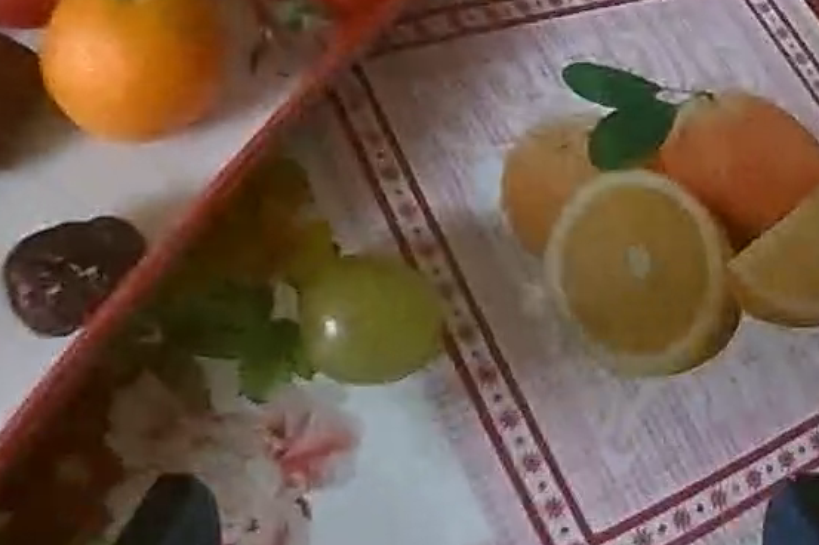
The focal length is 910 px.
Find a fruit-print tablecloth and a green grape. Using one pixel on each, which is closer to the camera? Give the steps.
Fruit-print tablecloth: pixel (799, 410), depth ≈ 18.5 cm
Green grape: pixel (369, 319), depth ≈ 15.3 cm
Depths: 15.3 < 18.5
Closer to the camera: green grape
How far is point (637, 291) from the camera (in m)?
0.189
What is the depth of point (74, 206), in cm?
15.8
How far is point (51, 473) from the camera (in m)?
0.141
